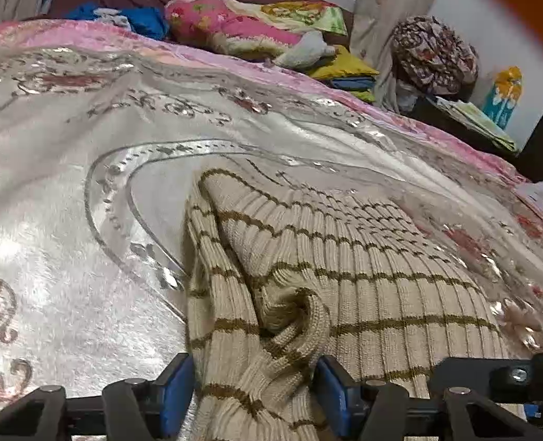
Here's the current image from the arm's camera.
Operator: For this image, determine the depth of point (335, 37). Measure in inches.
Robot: around 68.0 inches
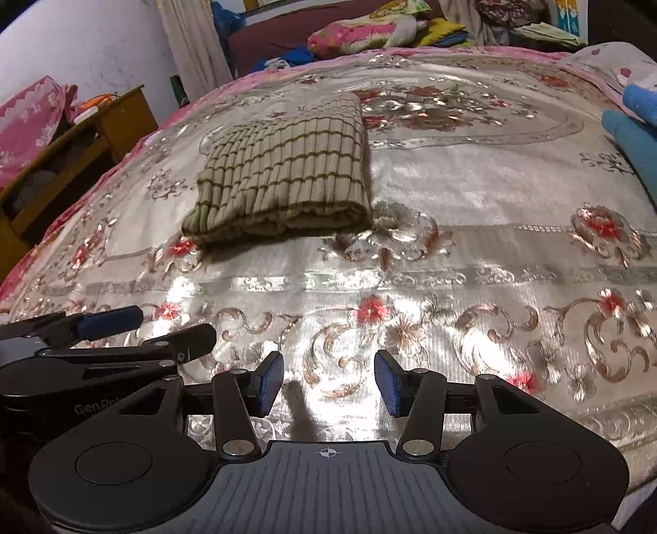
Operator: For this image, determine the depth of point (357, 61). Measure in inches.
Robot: around 32.4 inches
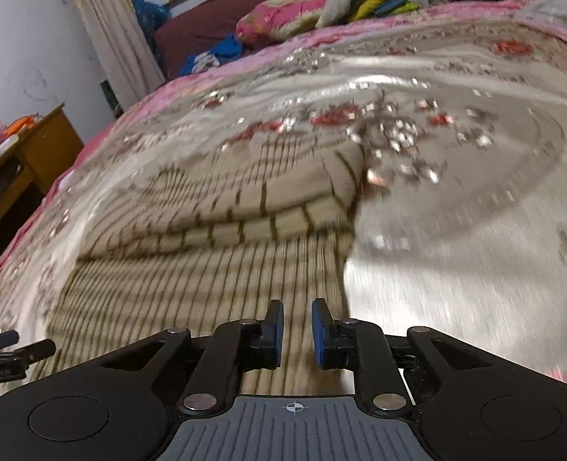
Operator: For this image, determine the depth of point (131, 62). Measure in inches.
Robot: around 75.8 inches
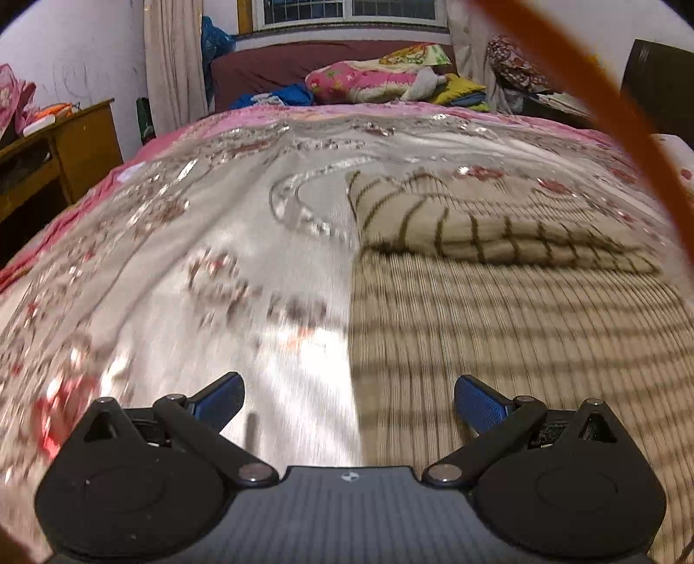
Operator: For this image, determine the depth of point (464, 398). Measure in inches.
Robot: around 5.1 inches
